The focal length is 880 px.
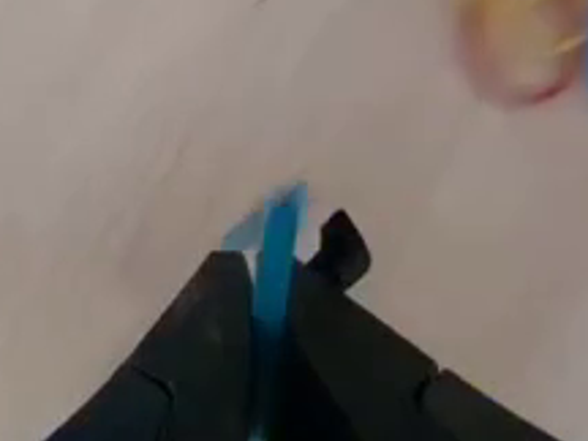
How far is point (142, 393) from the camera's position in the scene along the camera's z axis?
0.227ft

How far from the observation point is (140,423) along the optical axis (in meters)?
0.065

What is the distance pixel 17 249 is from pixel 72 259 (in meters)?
0.015

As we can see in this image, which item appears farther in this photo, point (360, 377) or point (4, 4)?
point (4, 4)

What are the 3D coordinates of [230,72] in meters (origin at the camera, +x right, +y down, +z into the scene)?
(-0.018, -0.040, 0.237)

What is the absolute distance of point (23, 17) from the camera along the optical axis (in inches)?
8.87

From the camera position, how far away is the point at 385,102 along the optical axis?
0.245 metres

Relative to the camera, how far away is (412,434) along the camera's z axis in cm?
6.7

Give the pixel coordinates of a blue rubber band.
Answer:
[276,230]

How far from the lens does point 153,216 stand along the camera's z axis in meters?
0.234

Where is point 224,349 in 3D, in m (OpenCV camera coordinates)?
(-0.006, 0.011, 0.079)

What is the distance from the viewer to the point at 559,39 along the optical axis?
254 millimetres

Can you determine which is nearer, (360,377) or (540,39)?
(360,377)

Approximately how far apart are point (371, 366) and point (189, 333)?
16 millimetres

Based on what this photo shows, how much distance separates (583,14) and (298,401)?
20.1cm

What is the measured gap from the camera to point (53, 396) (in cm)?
23.0

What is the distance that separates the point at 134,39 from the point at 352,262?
0.275 ft
